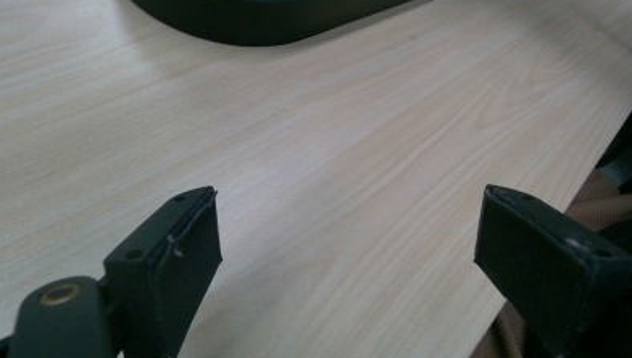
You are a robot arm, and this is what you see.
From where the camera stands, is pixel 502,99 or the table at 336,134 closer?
the table at 336,134
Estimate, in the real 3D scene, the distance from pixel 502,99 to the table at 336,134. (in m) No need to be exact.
approximately 0.14 metres
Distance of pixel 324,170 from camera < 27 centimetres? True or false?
true
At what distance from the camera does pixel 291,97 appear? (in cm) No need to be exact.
approximately 19 centimetres
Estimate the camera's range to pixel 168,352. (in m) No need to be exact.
approximately 0.07 metres
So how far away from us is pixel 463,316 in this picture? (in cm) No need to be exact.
approximately 16 centimetres
